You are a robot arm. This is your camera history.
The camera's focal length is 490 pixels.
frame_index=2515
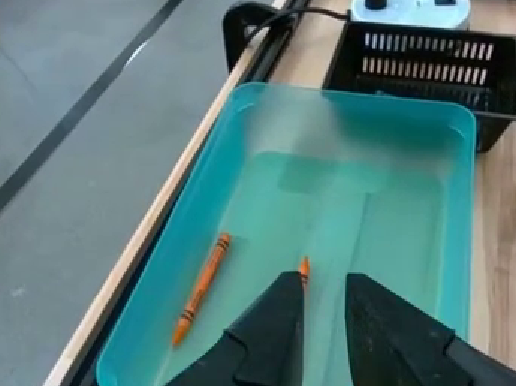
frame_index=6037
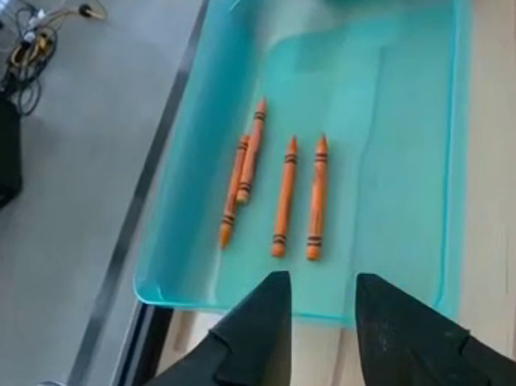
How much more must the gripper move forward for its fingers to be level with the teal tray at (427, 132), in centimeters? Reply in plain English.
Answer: Looking down the gripper's axis, the fingertips are behind the teal tray at (427, 132) by 21.2 centimeters.
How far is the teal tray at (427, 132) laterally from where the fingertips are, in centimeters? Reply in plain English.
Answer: For the fingers to line up with the teal tray at (427, 132), the hand should shift 8.2 centimeters to the right.
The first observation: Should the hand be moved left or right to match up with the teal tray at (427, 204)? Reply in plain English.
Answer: Compared with the jaws, the teal tray at (427, 204) is off to the right.
